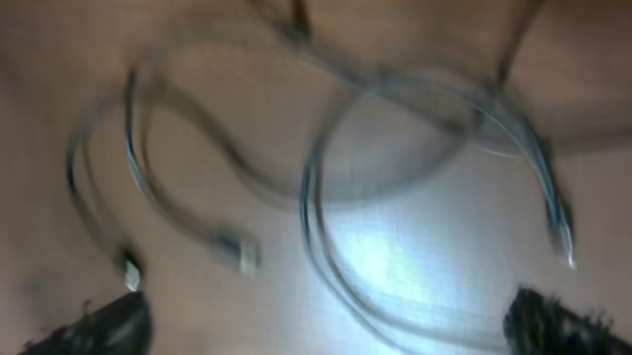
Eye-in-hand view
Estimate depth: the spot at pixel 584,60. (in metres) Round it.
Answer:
Looks like 0.18 m.
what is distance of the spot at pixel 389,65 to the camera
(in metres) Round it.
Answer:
Somewhere near 0.22 m.
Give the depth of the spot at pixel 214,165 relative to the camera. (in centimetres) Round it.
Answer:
Somewhere near 27 cm.
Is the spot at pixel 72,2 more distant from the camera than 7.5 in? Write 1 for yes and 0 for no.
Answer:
1
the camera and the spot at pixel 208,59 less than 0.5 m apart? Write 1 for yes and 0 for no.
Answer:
1
